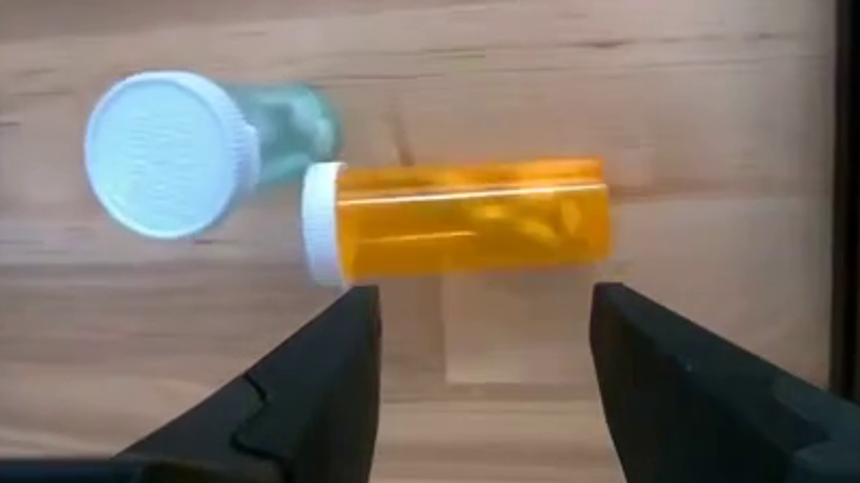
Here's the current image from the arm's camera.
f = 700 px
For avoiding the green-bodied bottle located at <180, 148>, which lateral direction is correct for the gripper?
right
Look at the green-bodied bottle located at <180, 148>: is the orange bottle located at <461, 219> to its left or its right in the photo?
right
